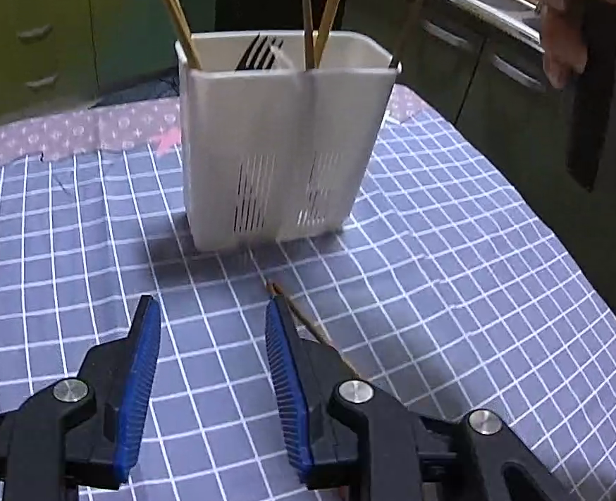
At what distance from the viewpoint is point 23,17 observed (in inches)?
45.42

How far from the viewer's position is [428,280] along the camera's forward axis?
0.368 metres

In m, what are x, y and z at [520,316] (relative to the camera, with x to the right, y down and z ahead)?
(0.199, 0.064, 0.364)

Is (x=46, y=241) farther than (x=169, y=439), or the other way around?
(x=46, y=241)

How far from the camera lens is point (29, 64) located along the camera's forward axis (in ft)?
4.279

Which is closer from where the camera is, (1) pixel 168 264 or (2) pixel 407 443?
(2) pixel 407 443

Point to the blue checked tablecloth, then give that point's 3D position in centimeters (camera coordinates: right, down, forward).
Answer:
[46, 250], at (-21.1, 0.4, 30.9)

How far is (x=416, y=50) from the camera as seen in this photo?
3.086 ft

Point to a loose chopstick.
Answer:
[319, 331]

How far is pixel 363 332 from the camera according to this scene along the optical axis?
32.5 cm

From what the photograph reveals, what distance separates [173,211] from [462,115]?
0.791 m

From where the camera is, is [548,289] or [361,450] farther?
[548,289]

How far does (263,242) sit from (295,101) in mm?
138

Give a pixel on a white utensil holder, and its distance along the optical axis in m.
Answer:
(282, 137), 0.276 m

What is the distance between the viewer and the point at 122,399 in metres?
0.078

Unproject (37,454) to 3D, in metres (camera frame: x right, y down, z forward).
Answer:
(-0.043, 0.037, 0.057)

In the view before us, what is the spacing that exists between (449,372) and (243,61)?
275 millimetres

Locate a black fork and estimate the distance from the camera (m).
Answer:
[259, 54], 0.284 m

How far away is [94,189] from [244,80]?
212mm

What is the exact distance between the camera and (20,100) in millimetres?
1383

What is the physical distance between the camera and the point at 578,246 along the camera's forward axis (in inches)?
32.27
